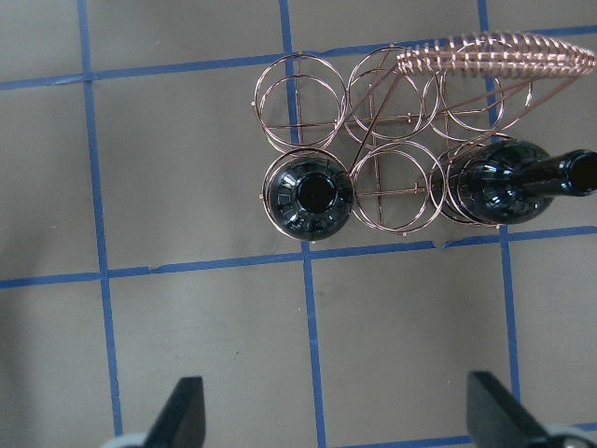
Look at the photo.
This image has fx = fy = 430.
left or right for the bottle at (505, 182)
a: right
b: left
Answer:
a
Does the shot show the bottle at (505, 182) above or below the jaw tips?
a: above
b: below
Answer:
a
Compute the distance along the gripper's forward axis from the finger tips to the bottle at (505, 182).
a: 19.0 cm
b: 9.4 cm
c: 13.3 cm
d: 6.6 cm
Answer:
a
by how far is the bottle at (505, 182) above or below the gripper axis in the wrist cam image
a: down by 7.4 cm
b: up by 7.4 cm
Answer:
b
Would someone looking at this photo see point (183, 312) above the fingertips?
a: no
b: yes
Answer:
b
